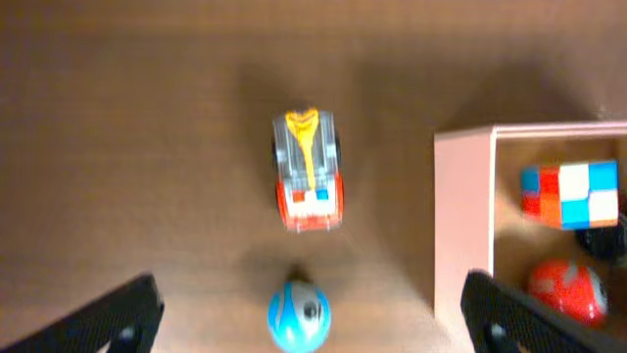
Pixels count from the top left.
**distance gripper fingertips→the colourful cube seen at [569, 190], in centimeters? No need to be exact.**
29

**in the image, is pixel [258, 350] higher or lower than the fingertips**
lower

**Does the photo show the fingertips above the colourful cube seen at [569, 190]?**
no

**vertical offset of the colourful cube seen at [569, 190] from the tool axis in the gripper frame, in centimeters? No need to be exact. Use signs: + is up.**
-6

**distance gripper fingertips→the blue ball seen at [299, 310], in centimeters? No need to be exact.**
20

